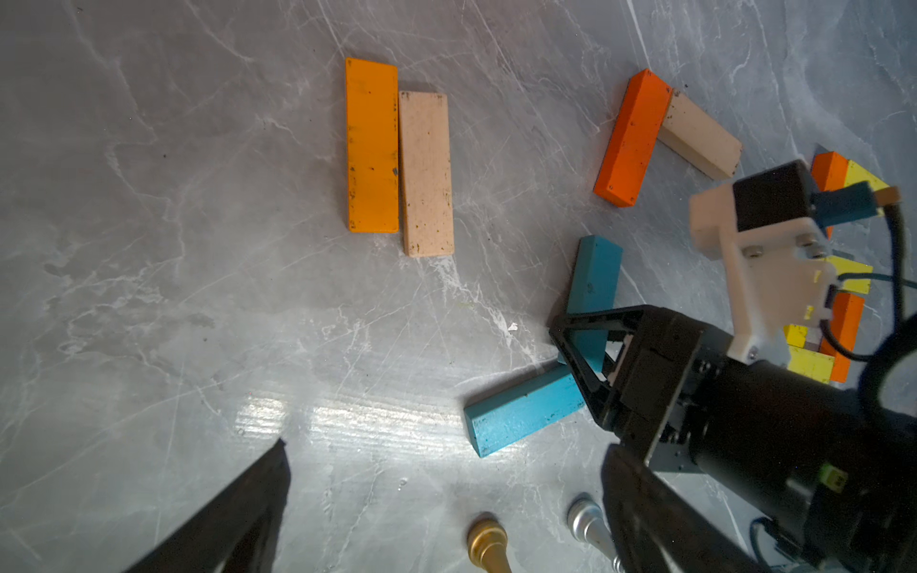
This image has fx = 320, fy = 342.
Input: Along the gripper's pointing direction, how far is the fingertip plane from the orange-yellow block at [370, 78]? A rough figure will do.
Output: 0.14 metres.
Input: Along the gripper's pointing direction, how far is the fingertip plane from the orange block at [647, 96]? A rough figure will do.
Output: 0.20 metres.
Input: For this frame, decide whether the end effector is aligned with the orange-yellow block at [370, 78] to within 0.047 metres.
Output: Nope.
Input: up/down in my cam frame to face the orange block at [647, 96]
Output: Up.
Input: How far must I translate sideways so my jaws align with the orange block at [647, 96]? A rough figure will do.
Output: Right: 0.15 metres.
